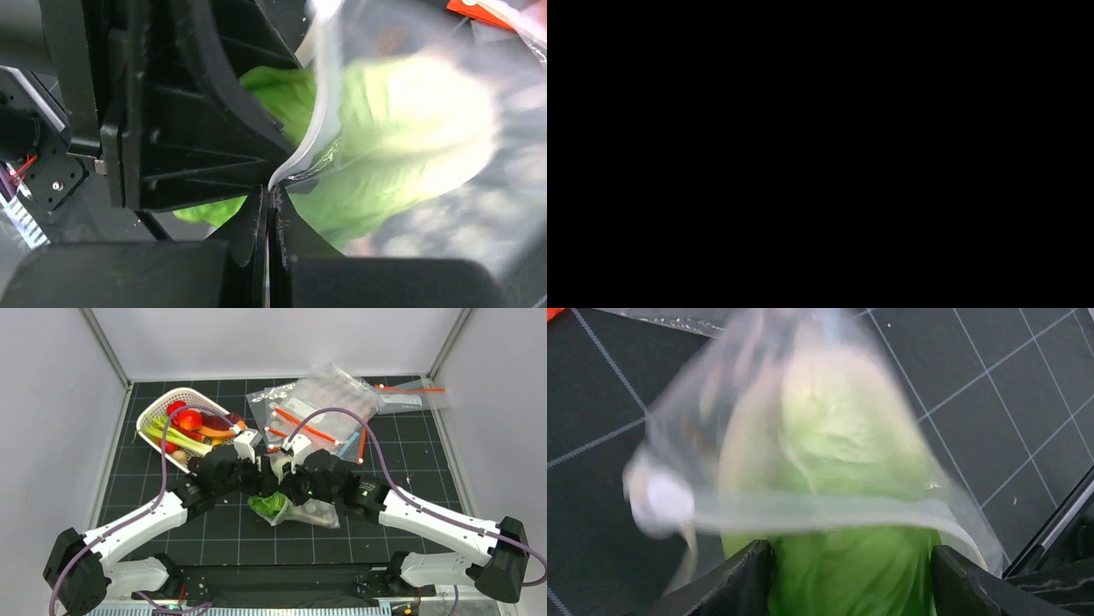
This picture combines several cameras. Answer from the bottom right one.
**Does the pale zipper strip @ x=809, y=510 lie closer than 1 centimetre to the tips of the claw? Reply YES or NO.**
NO

